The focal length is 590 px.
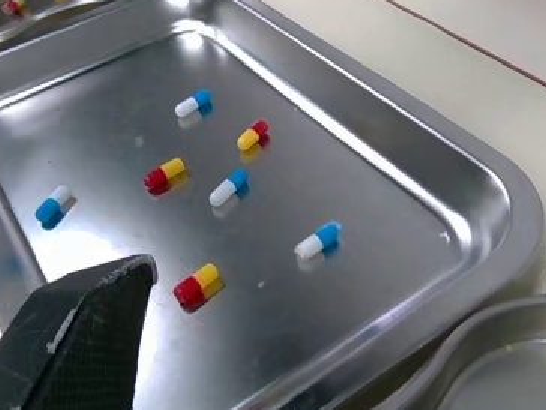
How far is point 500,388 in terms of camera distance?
18.8cm

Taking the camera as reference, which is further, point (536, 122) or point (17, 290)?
point (536, 122)

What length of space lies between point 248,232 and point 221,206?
0.023 m

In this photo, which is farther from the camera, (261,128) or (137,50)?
(137,50)

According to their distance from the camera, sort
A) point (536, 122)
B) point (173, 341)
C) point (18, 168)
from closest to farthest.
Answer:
point (173, 341)
point (536, 122)
point (18, 168)

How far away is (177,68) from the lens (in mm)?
369

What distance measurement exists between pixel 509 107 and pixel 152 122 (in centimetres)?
19.2

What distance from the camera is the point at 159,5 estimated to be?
0.394 metres

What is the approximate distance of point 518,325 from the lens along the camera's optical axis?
7.58 inches

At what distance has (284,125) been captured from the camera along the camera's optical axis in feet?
1.028

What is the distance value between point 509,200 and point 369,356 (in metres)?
0.087

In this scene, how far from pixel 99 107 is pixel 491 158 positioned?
225 mm

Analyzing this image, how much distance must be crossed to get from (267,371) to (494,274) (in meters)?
0.088

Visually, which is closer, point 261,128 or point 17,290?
point 17,290

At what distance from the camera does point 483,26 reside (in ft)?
1.161

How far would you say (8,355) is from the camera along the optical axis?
6.7 cm

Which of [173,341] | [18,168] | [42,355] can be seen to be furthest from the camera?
[18,168]

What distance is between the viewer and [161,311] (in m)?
0.238

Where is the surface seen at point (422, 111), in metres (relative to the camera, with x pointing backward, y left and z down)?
(-0.268, -0.069, -0.043)

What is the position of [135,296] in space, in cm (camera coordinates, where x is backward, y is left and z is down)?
(-9.1, 2.1, 1.4)

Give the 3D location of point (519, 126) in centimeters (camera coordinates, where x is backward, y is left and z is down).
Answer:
(-28.4, -12.1, -3.8)

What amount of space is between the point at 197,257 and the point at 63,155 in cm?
11.4

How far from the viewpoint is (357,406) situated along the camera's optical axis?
0.580 feet
